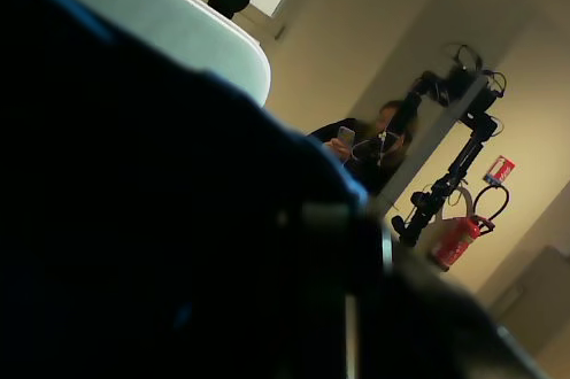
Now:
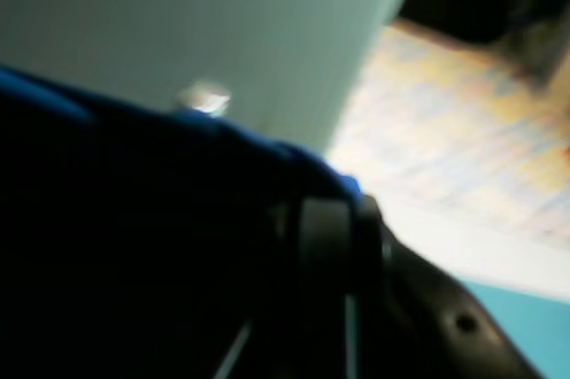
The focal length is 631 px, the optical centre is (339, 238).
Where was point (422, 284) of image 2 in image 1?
on the gripper
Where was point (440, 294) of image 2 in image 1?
on the gripper
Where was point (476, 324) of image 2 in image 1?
on the gripper
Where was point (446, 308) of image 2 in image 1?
on the gripper
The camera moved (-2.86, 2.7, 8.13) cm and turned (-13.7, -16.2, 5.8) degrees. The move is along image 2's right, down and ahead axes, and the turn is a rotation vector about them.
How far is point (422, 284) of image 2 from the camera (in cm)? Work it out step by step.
Same point in image 1: it moves with the camera, so can't triangulate
Depth by eye ≈ 8.8 cm
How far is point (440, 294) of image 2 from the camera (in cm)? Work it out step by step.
Same point in image 1: it moves with the camera, so can't triangulate
Depth by eye ≈ 8.5 cm
